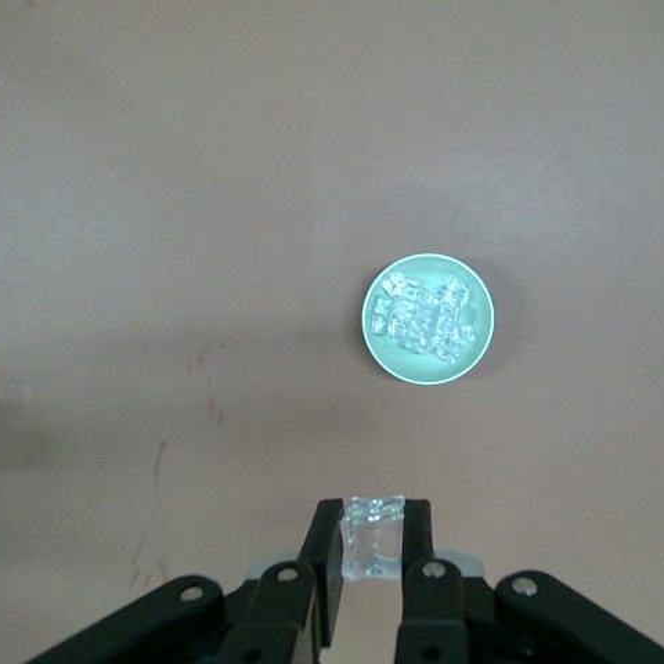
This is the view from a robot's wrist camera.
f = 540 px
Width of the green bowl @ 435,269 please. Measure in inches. 5.3 in
